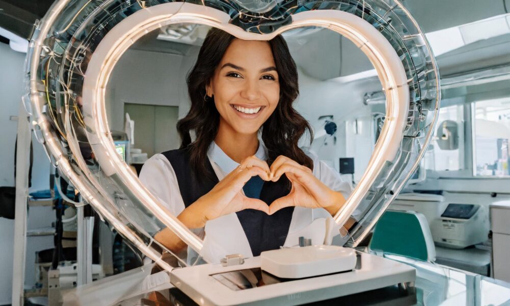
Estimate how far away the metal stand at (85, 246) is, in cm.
82.8
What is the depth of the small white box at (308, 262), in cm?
71.8
